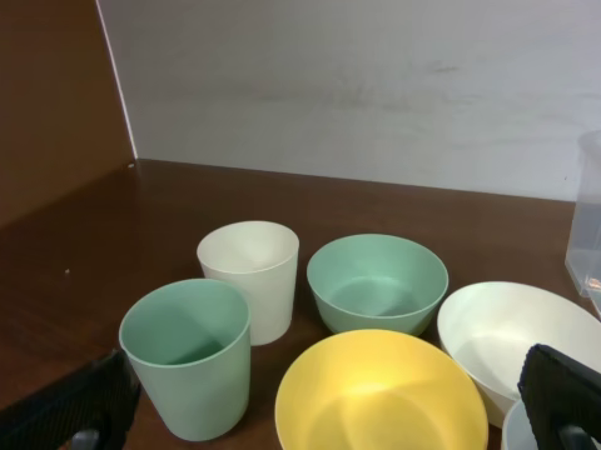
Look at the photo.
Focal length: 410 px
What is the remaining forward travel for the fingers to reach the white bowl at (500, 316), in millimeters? roughly 202 mm
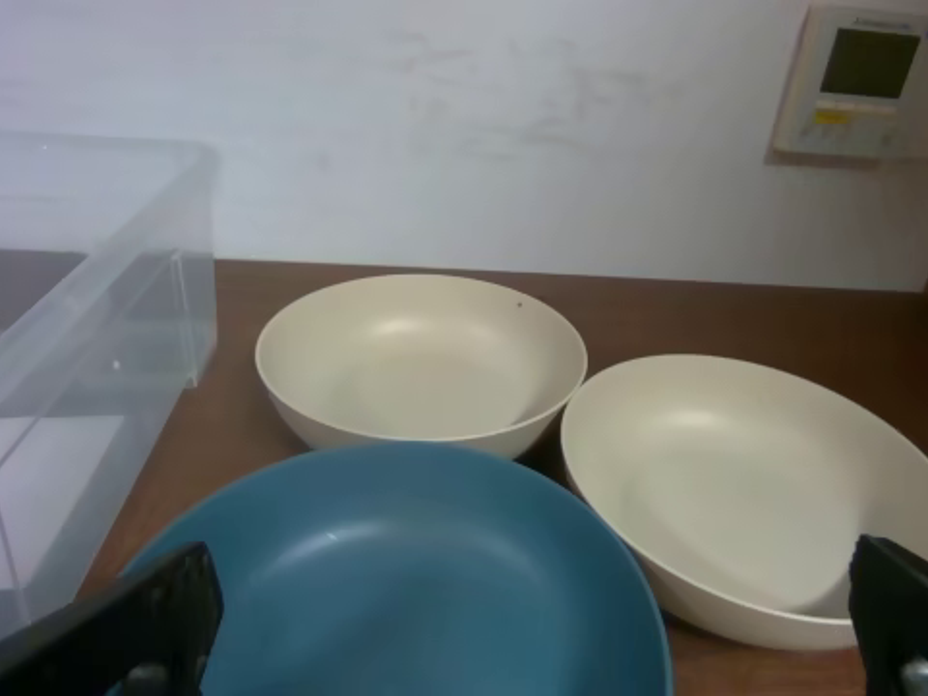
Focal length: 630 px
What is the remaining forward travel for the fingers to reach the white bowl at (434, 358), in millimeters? roughly 345 mm
